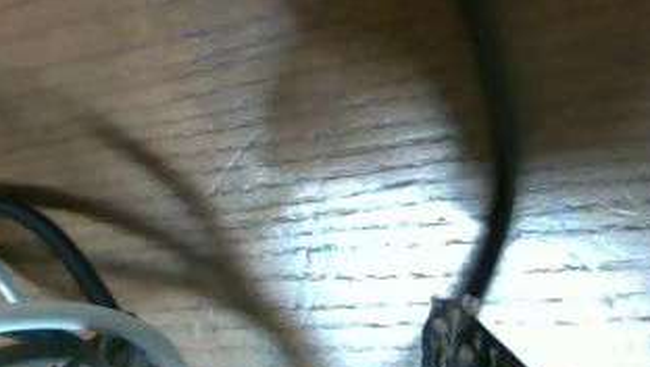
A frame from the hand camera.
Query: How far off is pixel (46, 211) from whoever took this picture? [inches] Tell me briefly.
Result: From the viewpoint of this photo, pixel (46, 211) is 5.6 inches away.
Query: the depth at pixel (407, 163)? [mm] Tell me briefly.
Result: The camera is separated from pixel (407, 163) by 117 millimeters.
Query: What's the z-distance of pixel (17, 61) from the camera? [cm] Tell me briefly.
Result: Pixel (17, 61) lies at roughly 13.0 centimeters from the camera.
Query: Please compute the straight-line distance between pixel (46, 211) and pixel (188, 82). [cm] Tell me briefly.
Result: Pixel (46, 211) and pixel (188, 82) are 4.8 centimeters apart.
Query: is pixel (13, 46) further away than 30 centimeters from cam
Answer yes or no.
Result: No.
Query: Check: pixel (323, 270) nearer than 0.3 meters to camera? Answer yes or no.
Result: Yes.
